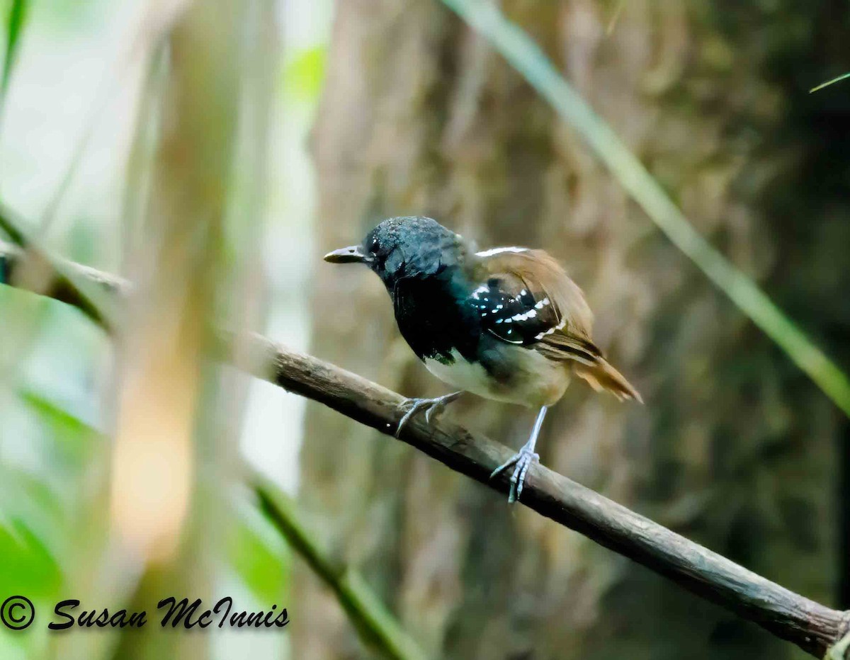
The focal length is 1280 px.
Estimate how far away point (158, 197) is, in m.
0.19
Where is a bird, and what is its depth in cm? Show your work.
Position in the image: (485, 323)
Endpoints: (370, 231), (641, 401)
Size in the image = √((641 - 370)² + (401 - 231)²) = 320 px
Real size ≈ 9.3 cm
Distance from the camera = focal length × real size / size in the image = 1280 × 9.3 / 320 = 37.2 cm
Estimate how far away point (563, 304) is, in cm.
38.7
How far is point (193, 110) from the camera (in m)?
0.19
